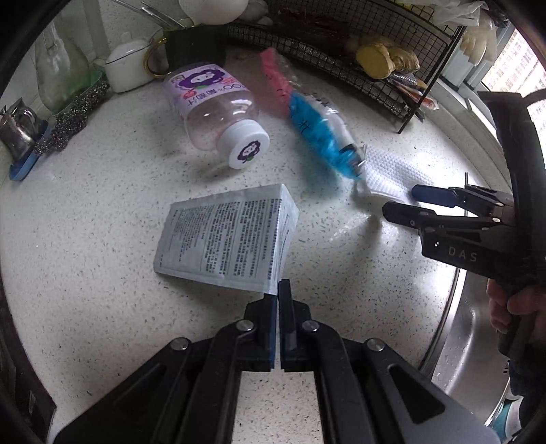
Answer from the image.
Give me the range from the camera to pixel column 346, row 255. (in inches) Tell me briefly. The distance from the camera to pixel column 346, row 255 is 6.3 in.
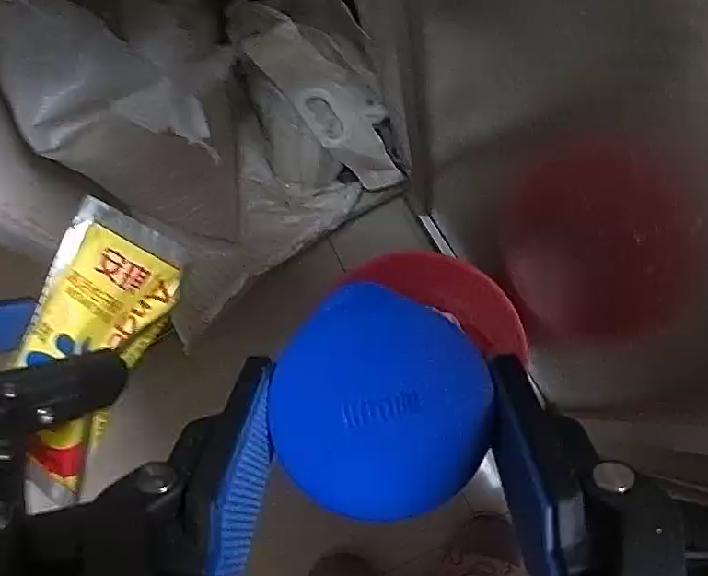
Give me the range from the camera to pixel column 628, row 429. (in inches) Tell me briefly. The distance from the camera to pixel column 628, row 429 is 14.6 in.
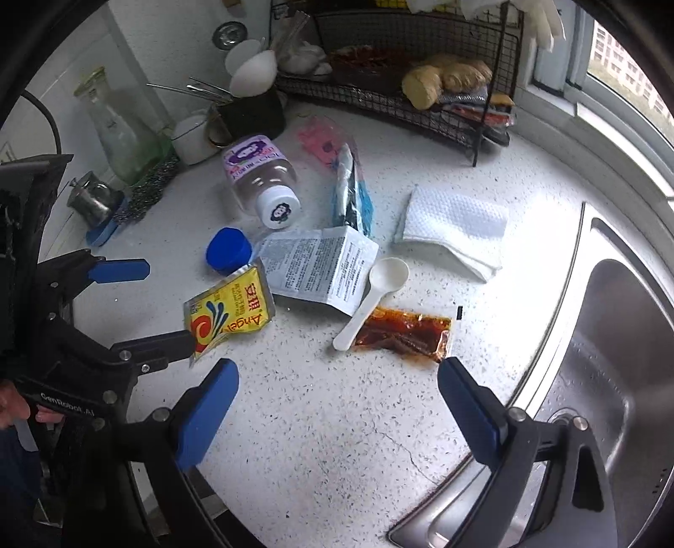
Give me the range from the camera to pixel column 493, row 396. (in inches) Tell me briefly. The distance from the camera to pixel column 493, row 396 is 3.0 in.
